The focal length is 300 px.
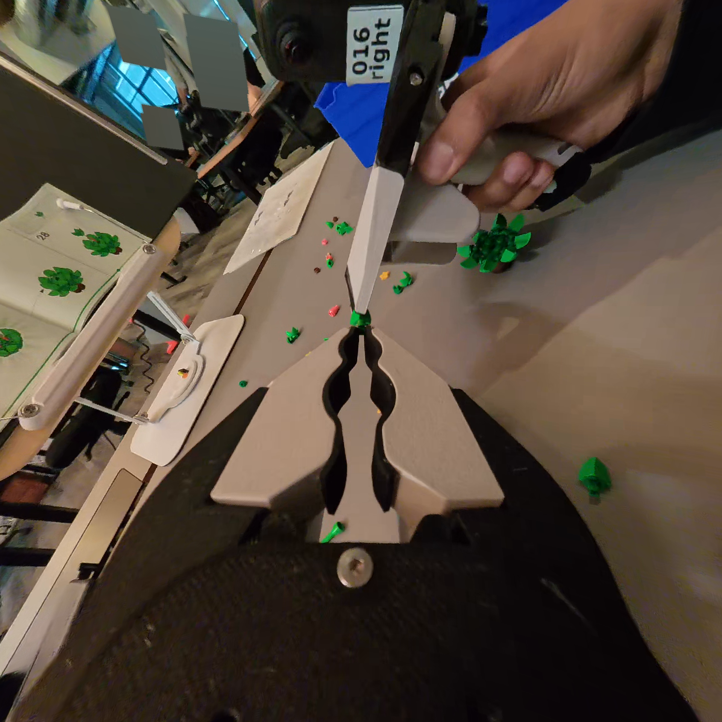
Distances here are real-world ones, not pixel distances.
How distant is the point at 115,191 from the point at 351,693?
18.70 inches

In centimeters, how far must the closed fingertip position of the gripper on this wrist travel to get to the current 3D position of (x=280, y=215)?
53.3

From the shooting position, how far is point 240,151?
214.4 centimetres

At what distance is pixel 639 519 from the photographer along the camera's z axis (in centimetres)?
12.3

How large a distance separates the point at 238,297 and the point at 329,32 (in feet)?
1.30

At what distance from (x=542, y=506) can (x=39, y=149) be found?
0.52 m

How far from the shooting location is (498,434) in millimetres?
80

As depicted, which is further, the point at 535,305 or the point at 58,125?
the point at 58,125

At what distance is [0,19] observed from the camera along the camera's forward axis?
13.567ft

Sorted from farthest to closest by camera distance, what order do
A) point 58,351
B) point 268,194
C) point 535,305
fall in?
1. point 268,194
2. point 58,351
3. point 535,305

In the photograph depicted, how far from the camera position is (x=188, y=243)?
491.5cm

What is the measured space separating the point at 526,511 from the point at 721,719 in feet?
0.37

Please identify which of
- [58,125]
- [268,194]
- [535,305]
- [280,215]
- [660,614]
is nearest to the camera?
[660,614]

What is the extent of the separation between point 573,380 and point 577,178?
0.12 metres

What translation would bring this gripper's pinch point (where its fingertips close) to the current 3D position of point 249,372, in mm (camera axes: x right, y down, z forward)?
(-134, 28, 211)

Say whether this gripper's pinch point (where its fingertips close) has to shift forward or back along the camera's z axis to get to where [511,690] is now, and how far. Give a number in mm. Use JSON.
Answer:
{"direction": "back", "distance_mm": 114}

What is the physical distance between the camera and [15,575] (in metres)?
2.37

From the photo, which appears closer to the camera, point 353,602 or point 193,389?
point 353,602

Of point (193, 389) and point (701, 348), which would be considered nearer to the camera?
point (701, 348)

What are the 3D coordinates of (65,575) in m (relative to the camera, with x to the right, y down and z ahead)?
(-0.370, 0.270, 0.380)

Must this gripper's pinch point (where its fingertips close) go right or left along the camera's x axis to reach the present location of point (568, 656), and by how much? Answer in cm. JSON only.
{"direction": "right", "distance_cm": 2.8}

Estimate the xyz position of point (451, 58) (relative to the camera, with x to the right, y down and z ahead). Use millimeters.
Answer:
(54, -181, 181)

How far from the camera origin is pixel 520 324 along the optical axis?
19.4 cm

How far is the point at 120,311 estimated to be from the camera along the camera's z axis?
1.037 feet

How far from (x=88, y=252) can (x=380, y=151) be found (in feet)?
1.14

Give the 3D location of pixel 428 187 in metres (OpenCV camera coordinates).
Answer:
(0.033, -0.086, 0.150)

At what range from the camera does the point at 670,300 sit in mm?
153
